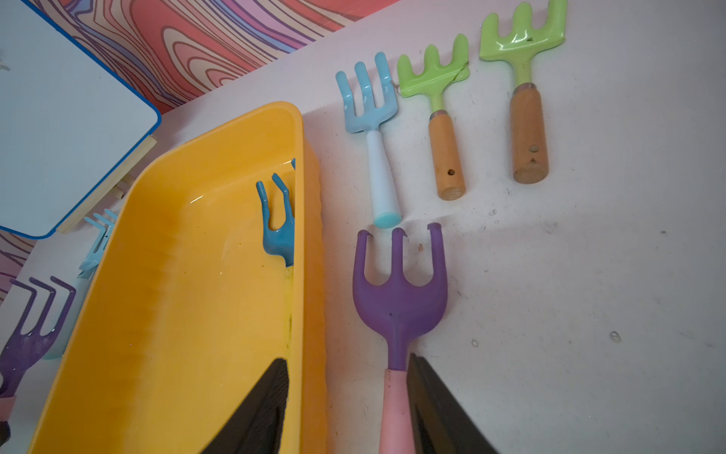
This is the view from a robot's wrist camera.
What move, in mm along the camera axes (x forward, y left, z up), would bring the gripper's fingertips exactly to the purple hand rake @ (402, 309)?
(87, -34, -5)

